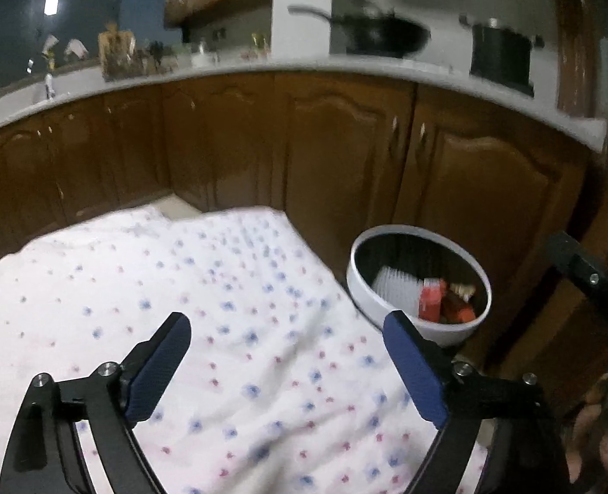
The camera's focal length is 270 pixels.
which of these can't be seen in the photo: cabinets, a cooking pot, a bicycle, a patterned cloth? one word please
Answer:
bicycle
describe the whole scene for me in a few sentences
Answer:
this is a kitchen with brown wooden cabinets under a light countertop, where a dark pan and a dark pot sit toward the right. a white cloth with small blue and red flowers is spread out in front, with a round white-rimmed bin holding a few red and pale items beside it. the gripper's dark jaws reach in from the bottom of the view.
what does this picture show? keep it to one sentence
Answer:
a gripper's view of a white flowery cloth spread out in a kitchen, with a round bin next to it and wooden cabinets behind.
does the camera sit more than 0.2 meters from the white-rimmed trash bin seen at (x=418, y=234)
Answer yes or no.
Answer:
Yes.
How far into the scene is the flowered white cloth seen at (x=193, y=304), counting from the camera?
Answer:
Around 0.276 meters.
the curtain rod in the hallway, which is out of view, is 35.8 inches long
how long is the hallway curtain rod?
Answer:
the hallway curtain rod is 35.8 inches long.
